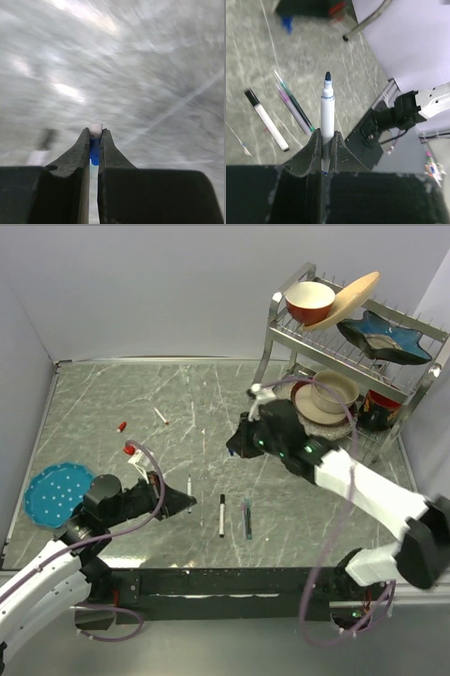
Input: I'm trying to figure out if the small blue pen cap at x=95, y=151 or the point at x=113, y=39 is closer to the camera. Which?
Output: the small blue pen cap at x=95, y=151
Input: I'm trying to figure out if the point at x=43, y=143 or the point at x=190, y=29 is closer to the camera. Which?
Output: the point at x=190, y=29
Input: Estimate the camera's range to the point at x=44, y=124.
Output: 9.9 inches
